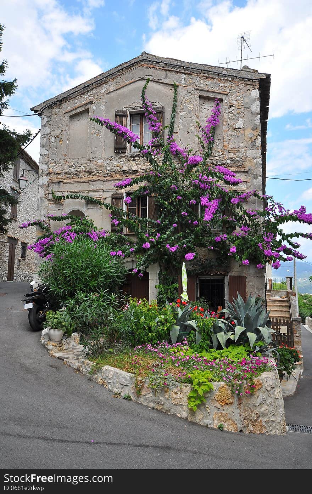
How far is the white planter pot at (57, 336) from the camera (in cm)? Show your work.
Opposite edges: (48, 333), (64, 333)
Actual size ≈ 34.3 cm
Size in pixels = 64 − 48 = 16 px
Focal length ≈ 340 px
Depth = focal length × actual size ÷ size in pixels = 340 × 34.3 ÷ 16 = 728.9 cm
